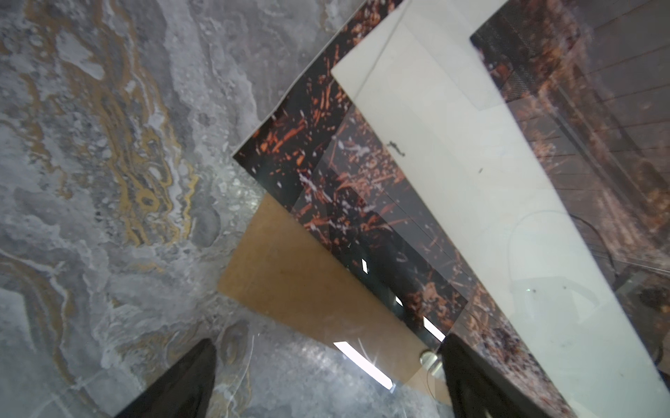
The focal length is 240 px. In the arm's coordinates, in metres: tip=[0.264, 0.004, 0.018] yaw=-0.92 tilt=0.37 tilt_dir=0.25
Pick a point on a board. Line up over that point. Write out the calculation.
Board: pixel (290, 275)
Going straight down, the gripper lands at: (322, 335)
Error right in the image ≈ -0.013 m
Error up in the image ≈ 0.026 m
Image right, in the arm's axes = (cos(yaw), sin(yaw)) = (cos(-0.92), sin(-0.92)) = (0.606, -0.796)
Image up, in the arm's axes = (-sin(yaw), cos(yaw)) = (0.796, 0.606)
Move = error right × image right + error up × image up = -0.013 × (0.606, -0.796) + 0.026 × (0.796, 0.606) = (0.013, 0.026) m
Goal = tip + move = (0.264, 0.004) + (0.013, 0.026) = (0.277, 0.030) m
Length of the move = √(0.013² + 0.026²) = 0.029 m
Lined up to begin with (within 0.02 m)? 0.029 ≥ 0.02, so no
